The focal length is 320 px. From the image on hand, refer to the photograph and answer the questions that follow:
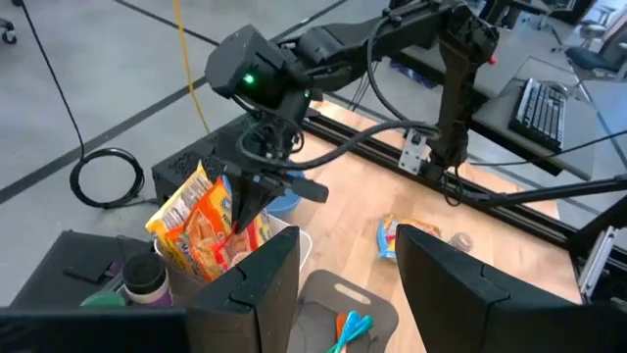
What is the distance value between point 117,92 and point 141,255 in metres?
2.090

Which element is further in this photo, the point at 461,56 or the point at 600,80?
the point at 600,80

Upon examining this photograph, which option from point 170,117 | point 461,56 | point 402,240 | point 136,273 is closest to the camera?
point 402,240

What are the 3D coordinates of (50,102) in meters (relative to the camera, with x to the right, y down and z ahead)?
(-1.551, -0.451, 1.834)

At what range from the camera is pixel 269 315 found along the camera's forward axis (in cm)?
6.7

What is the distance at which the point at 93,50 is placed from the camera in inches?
90.35

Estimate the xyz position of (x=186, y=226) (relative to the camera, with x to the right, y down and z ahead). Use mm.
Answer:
(-169, 62, 413)

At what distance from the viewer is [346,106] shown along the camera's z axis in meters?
2.591

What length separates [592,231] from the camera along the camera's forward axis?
68.0 centimetres

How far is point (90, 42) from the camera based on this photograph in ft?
7.723

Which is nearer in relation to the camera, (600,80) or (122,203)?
(122,203)

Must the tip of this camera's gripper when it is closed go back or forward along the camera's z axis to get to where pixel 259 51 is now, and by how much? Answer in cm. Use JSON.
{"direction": "forward", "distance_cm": 21.5}

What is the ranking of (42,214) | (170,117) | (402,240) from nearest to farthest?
(402,240), (42,214), (170,117)

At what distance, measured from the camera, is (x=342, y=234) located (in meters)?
0.609

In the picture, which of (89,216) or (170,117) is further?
(170,117)

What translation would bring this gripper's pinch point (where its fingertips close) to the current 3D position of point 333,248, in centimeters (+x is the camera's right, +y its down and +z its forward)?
(2.2, 10.7, 47.3)

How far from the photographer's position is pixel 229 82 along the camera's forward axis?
316 millimetres

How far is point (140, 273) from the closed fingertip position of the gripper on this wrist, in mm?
334

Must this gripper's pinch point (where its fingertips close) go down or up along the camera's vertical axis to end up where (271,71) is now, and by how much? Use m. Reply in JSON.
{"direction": "up", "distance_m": 0.136}

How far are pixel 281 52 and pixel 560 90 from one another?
128.5 cm

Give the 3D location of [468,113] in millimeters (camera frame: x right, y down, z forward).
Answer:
(305, -133, 630)

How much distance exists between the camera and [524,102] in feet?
3.343

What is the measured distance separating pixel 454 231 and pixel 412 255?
2.172 ft

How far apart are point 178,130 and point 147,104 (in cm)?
32.5

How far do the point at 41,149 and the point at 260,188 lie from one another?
1.802m

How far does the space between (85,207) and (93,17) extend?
81.25 inches

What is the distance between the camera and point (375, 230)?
25.04 inches
